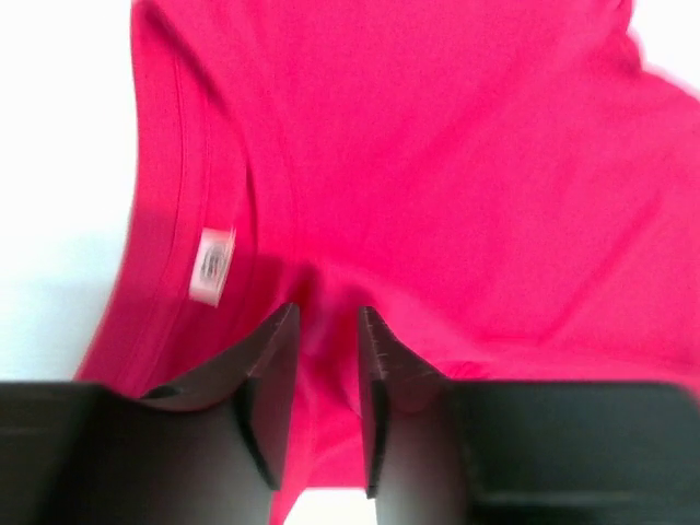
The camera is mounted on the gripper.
> How far does the white label at <211, 263> lie from the point of view of this shot, in inches? Reply in plain English.
The white label at <211, 263> appears at a camera distance of 7.4 inches.
> How far away from the viewer does the surface at <489, 253> sit, in inches? Reply in plain English.
The picture puts the surface at <489, 253> at a depth of 10.4 inches.
> What depth does the camera see the surface at <345, 82> at, in inches? Reply in plain English.
The surface at <345, 82> lies at roughly 7.8 inches from the camera.
> Pick the farther one: the surface at <253, 501> or the surface at <292, 207>. Reply in plain English.
Between the surface at <292, 207> and the surface at <253, 501>, the one that lies farther from the camera is the surface at <292, 207>.
> How far from the camera would you say the surface at <36, 304> is, in inches? Reply in plain English.
From the viewpoint of this photo, the surface at <36, 304> is 6.5 inches away.
> Measure the white label at <211, 263> to the surface at <277, 67>, straight line. (Unit: inches) Reply in plain English.
The distance separating the white label at <211, 263> and the surface at <277, 67> is roughly 3.5 inches.
> Farther one, the surface at <277, 67> or the surface at <455, 231>? Reply in plain English.
In this photo, of the surface at <277, 67> and the surface at <455, 231>, the more distant one is the surface at <455, 231>.
> If you stretched a string from the surface at <292, 207> straight to the surface at <36, 304>, how long would it be, in inches? Reply in plain English.
distance from the surface at <292, 207> to the surface at <36, 304> is roughly 4.3 inches
